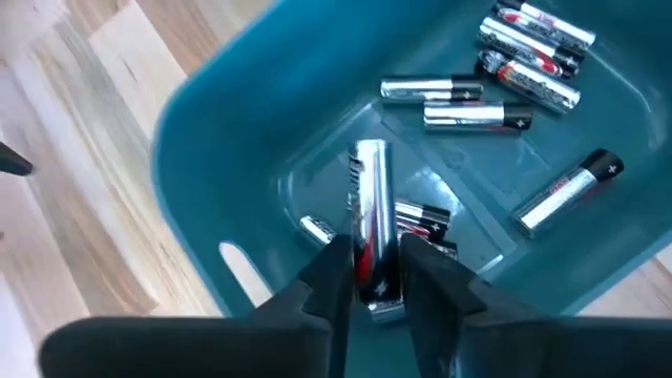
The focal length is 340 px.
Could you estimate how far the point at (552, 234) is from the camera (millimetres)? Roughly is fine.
I'd say 154 millimeters.
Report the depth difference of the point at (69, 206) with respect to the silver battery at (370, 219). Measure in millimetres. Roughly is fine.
Just about 121 millimeters.
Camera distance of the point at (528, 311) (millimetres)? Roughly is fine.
62 millimeters, roughly.
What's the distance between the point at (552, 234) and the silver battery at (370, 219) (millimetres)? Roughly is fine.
Straight line: 104 millimeters.
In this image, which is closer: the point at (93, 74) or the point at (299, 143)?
That would be the point at (299, 143).
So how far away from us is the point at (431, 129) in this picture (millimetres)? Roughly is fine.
Looks like 175 millimeters.
